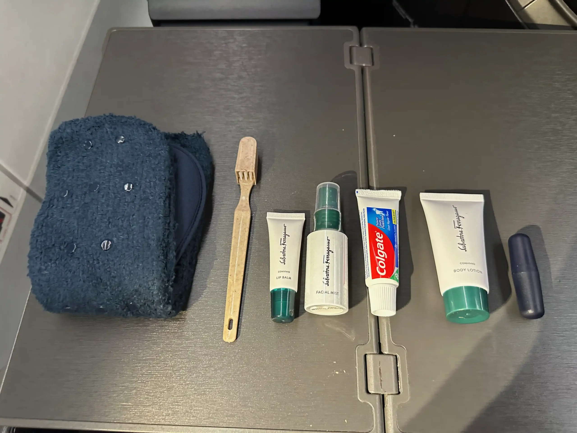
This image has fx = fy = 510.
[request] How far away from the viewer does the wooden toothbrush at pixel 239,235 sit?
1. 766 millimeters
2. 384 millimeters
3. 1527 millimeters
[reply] 2.
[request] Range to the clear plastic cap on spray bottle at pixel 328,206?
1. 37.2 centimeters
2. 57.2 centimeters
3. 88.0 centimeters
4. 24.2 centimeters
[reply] 1.
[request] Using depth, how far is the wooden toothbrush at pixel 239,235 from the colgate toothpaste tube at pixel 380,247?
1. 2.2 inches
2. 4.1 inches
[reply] 2.
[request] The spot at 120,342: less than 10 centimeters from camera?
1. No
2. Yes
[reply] 1.
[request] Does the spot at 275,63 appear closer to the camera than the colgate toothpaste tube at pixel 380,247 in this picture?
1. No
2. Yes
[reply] 1.
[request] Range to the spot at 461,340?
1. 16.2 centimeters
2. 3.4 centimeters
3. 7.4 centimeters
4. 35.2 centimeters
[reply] 4.
